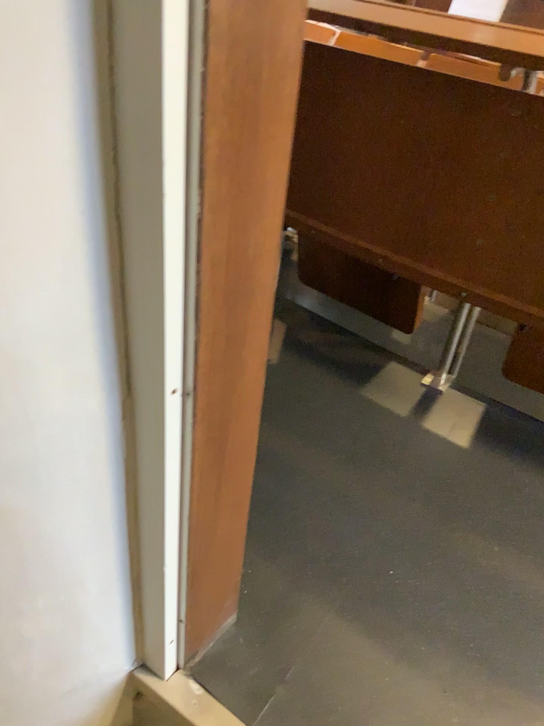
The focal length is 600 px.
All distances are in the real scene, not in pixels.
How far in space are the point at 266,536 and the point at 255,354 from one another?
547 millimetres

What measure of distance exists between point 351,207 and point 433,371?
49 centimetres

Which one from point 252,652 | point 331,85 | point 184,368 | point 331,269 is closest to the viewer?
point 184,368

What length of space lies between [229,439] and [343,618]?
17.7 inches

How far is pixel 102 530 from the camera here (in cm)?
68

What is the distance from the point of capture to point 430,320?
2.43 metres

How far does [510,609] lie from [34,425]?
846 millimetres

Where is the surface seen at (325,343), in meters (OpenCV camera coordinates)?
(0.15, -0.03, 1.64)

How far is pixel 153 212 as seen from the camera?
0.47 metres

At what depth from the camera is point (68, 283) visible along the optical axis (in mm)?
492

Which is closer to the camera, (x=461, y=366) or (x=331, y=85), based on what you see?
(x=331, y=85)

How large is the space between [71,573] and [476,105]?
106 centimetres

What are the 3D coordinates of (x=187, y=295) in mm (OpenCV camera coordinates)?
(-71, -51, 513)

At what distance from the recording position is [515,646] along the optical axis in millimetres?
959

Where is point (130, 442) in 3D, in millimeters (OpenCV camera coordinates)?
(-143, 89, 617)

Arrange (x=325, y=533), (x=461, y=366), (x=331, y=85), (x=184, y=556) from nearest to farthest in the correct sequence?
(x=184, y=556), (x=325, y=533), (x=331, y=85), (x=461, y=366)

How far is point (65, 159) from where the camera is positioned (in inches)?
17.1

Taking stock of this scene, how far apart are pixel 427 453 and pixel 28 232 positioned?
1051 millimetres

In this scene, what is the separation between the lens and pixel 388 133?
1298 mm

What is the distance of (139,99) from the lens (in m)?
0.42

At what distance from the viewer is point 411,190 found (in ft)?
4.34

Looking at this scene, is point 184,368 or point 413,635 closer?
point 184,368

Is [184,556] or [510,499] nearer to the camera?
[184,556]
